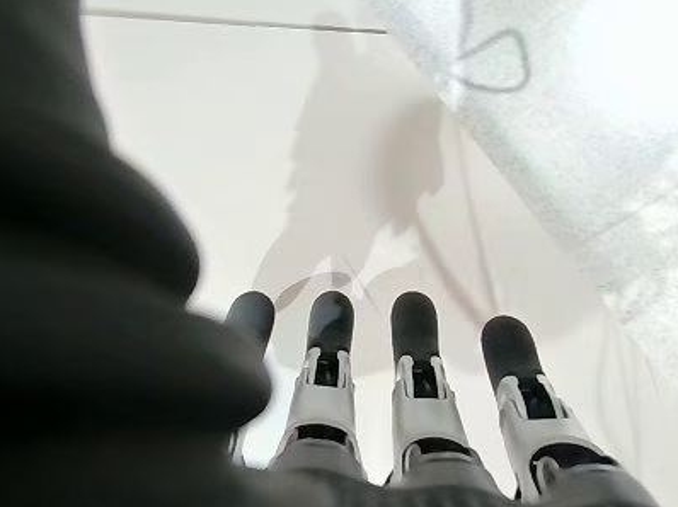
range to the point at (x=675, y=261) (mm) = 504
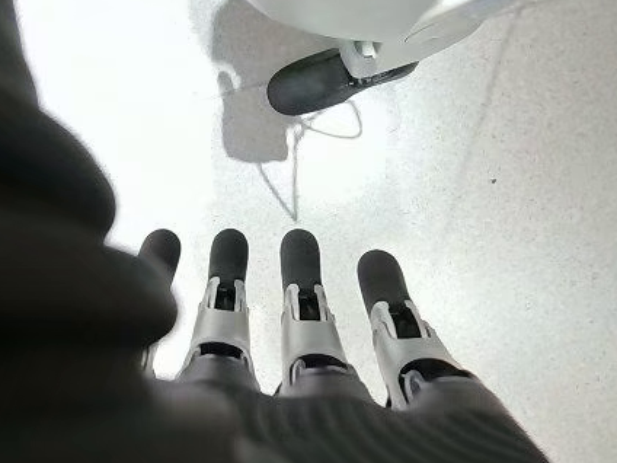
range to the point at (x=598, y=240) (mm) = 627
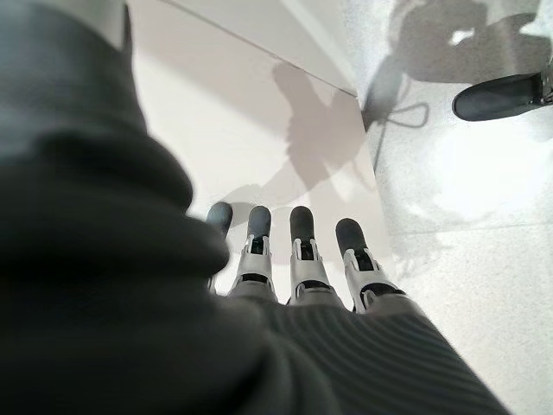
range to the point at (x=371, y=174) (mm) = 441
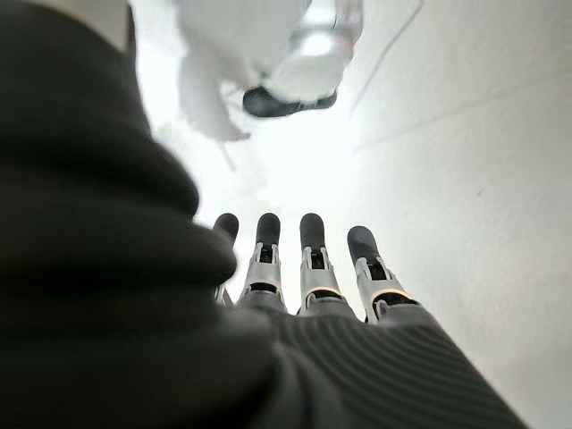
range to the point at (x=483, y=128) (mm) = 555
